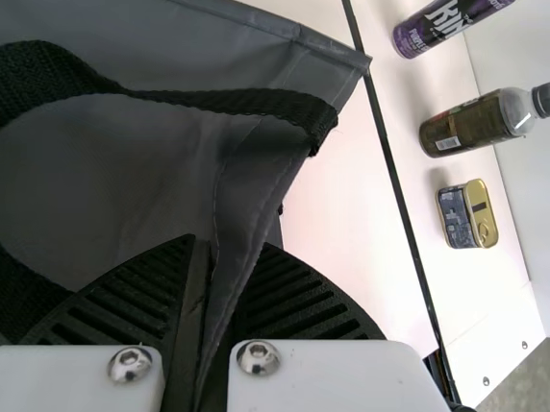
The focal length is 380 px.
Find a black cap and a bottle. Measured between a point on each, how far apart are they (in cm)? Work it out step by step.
Black cap: pixel (542, 91), depth ≈ 48.2 cm
Bottle: pixel (502, 115), depth ≈ 48.3 cm
Offset across the image ≈ 6.0 cm
Depth offset = 48.3 - 48.2 = 0.1 cm
Straight-line distance = √(offset across the image² + depth offset²) = √(6.0² + 0.1²) = 6.0 cm
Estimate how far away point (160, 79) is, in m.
0.280
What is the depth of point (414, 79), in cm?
59.6
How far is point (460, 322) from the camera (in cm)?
56.5
